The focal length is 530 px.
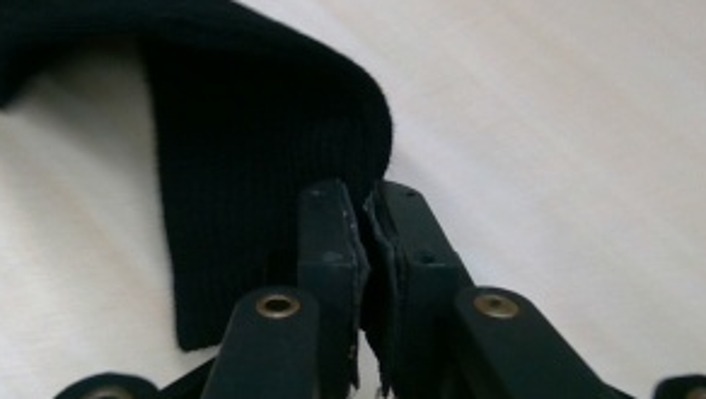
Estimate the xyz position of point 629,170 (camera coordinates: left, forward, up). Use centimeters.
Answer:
(-9.4, 18.7, 1.0)

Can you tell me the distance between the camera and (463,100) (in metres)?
0.18

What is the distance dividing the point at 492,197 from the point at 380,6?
78mm

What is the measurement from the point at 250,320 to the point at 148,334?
87mm

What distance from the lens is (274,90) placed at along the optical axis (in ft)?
0.46

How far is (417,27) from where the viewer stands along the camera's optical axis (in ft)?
0.61

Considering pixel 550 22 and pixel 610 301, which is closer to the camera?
pixel 610 301

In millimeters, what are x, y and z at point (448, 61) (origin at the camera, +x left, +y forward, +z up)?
(-33, 186, 48)

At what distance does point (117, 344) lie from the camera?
5.44 inches

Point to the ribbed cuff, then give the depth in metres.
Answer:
[259, 143], 0.139 metres

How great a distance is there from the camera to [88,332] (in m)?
0.14

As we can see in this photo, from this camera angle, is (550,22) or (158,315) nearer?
(158,315)

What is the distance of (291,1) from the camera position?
0.18 m

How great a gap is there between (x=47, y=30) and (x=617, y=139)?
0.601 feet

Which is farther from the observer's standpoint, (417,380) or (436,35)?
(436,35)

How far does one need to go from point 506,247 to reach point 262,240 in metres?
0.08

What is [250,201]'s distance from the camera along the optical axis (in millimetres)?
134

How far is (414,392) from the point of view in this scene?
0.264 feet
